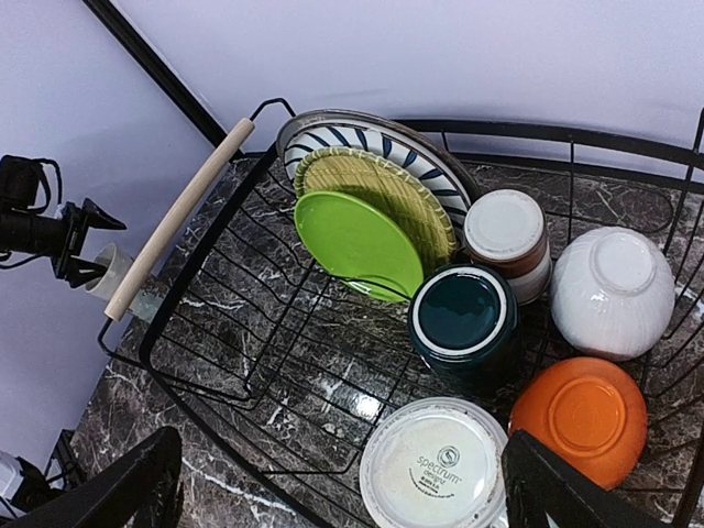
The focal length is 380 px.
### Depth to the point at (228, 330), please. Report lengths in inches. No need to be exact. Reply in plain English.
The z-distance from the camera to the point at (228, 330) is 20 inches.

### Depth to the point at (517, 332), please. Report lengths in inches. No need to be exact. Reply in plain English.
The z-distance from the camera to the point at (517, 332) is 10 inches.

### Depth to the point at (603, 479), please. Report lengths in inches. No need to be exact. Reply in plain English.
The z-distance from the camera to the point at (603, 479) is 7 inches.

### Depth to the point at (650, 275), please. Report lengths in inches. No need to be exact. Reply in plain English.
The z-distance from the camera to the point at (650, 275) is 8 inches.

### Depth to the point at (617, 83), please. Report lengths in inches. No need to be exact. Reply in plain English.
The z-distance from the camera to the point at (617, 83) is 11 inches.

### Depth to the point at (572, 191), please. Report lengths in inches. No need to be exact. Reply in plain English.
The z-distance from the camera to the point at (572, 191) is 15 inches.

